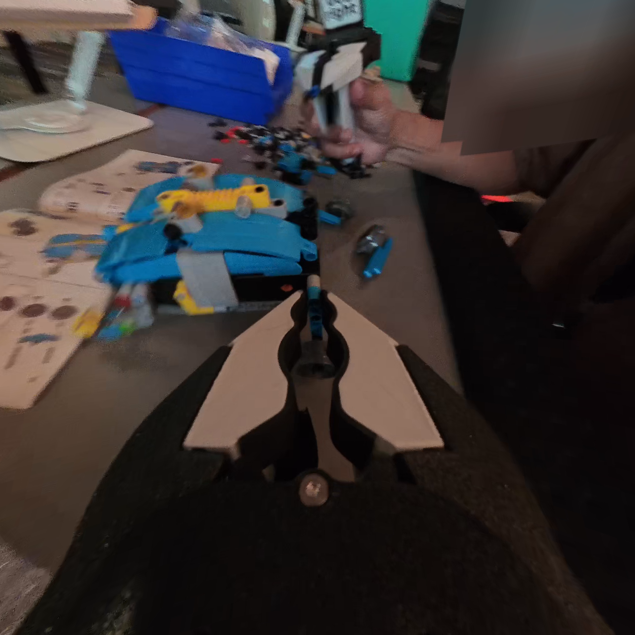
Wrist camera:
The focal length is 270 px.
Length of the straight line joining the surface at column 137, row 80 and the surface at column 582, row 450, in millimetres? Best guess: 809 mm.
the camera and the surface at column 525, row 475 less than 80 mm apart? no
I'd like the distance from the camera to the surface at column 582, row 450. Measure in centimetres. Looks like 17.2 cm.
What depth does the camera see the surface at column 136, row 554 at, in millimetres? Roughly 43 mm.
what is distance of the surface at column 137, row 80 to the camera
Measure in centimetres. About 50.2 cm from the camera.
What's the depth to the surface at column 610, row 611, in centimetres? Approximately 12.3 cm.
